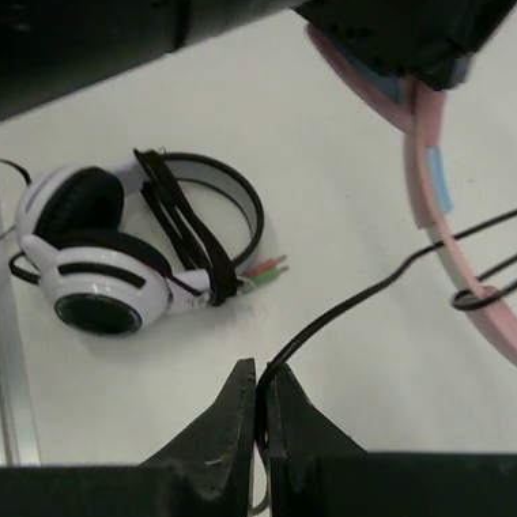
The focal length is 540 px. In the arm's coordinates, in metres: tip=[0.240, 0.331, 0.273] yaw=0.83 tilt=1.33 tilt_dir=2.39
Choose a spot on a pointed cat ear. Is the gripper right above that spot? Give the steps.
Pointed cat ear: pixel (387, 95)
Where the gripper would land: (249, 489)
Offset right in the picture ≈ 0.049 m
Offset up in the picture ≈ 0.104 m
Picture right, in the arm's axes = (cos(yaw), sin(yaw)) = (cos(0.83), sin(0.83)) = (0.675, 0.738)
Picture up, in the arm's axes = (-sin(yaw), cos(yaw)) = (-0.738, 0.675)
Move = offset right × picture right + offset up × picture up = 0.049 × (0.675, 0.738) + 0.104 × (-0.738, 0.675) = (-0.044, 0.106) m
New position = tip + move = (0.240, 0.331) + (-0.044, 0.106) = (0.196, 0.437) m
Length of the move = √((-0.044)² + 0.106²) = 0.115 m
Lined up (within 0.02 m)? 0.115 ≥ 0.02, so no
